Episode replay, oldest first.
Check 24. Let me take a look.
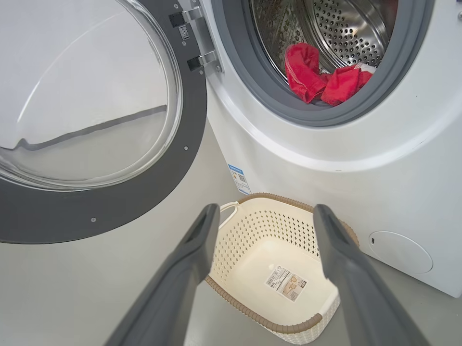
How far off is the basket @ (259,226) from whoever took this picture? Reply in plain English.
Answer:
About 22.7 inches from the camera.
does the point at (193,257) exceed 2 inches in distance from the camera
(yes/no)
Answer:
Yes
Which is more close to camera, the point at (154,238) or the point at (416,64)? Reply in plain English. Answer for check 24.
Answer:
Going with the point at (416,64).
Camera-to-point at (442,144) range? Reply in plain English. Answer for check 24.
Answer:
The depth is 9.2 inches.
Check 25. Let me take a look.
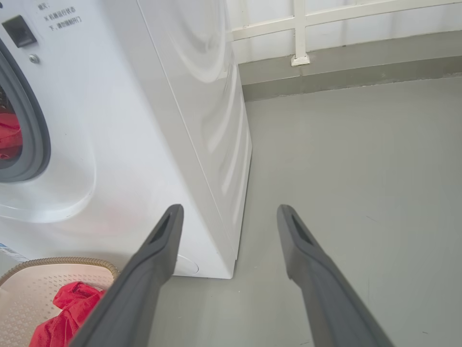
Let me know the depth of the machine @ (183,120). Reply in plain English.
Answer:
Close to 10.2 inches.
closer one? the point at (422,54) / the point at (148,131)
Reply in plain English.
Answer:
The point at (148,131) is nearer the lens.
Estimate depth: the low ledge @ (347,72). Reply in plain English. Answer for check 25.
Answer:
Its depth is about 32.2 inches.
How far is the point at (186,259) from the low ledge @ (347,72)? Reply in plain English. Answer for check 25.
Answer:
Somewhere around 31.6 inches.
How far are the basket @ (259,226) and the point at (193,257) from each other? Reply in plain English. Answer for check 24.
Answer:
I get 20.4 inches.
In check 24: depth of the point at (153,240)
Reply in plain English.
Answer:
Estimated at 27.9 inches.
